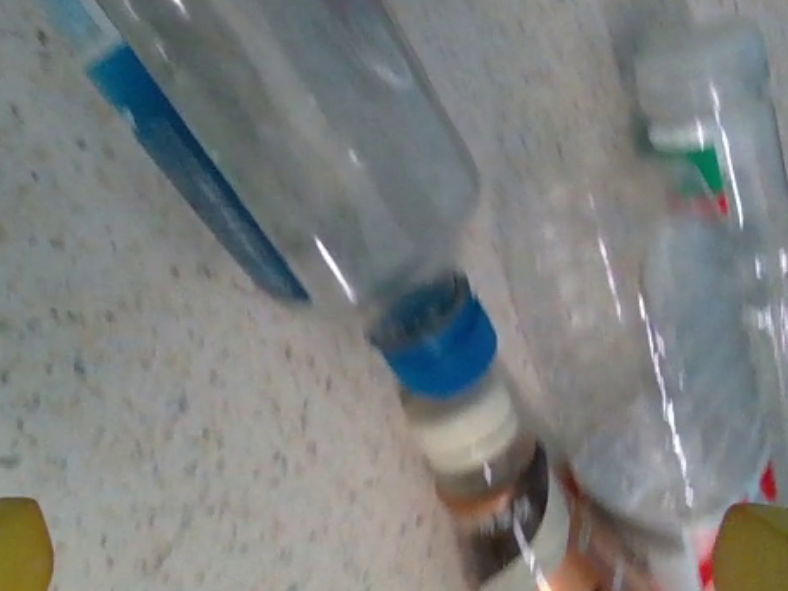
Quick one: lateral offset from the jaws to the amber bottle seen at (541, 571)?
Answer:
1.9 in to the right.
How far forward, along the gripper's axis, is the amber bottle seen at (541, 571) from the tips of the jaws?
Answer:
3.0 in.
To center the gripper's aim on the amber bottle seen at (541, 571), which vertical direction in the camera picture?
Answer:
Down.
